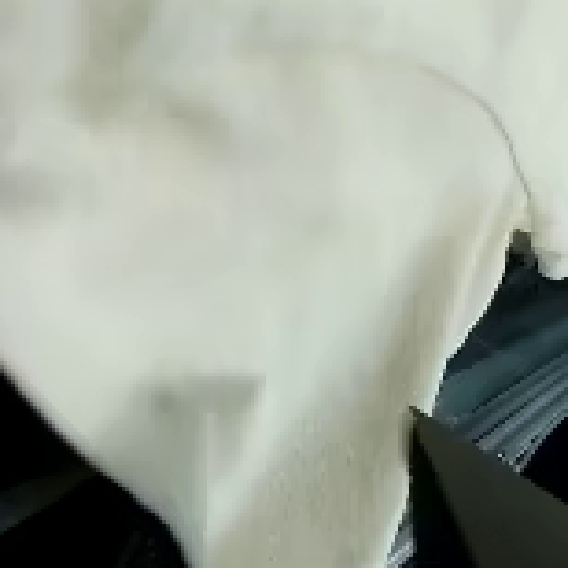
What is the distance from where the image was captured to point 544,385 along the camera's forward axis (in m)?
0.628

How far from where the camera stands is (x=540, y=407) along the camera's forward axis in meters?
0.612

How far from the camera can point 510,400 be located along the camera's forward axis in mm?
581

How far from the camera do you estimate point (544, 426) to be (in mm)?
601
